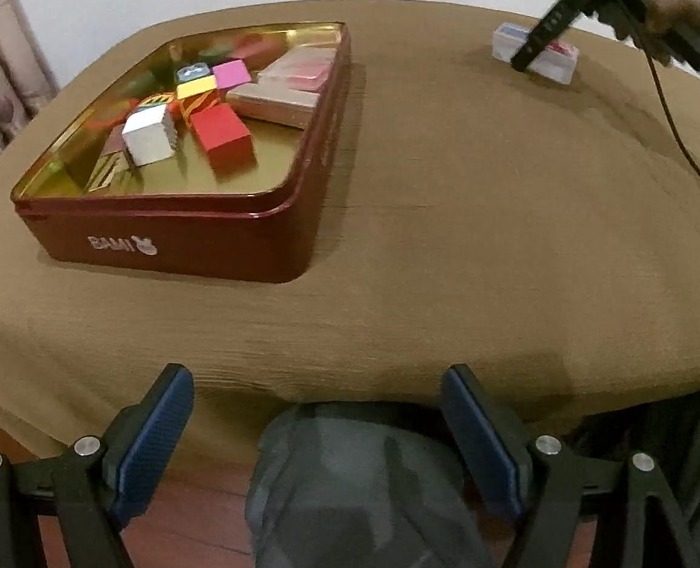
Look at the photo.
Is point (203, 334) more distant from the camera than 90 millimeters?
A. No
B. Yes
B. Yes
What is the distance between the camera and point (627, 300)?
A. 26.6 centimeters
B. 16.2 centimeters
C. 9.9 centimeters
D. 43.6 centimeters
B. 16.2 centimeters
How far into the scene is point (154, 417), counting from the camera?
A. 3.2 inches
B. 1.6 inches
A. 3.2 inches
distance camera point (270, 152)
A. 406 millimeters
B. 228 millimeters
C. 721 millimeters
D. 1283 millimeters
B. 228 millimeters
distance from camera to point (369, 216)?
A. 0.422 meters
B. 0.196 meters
B. 0.196 meters
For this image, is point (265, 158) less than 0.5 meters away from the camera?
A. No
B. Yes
B. Yes
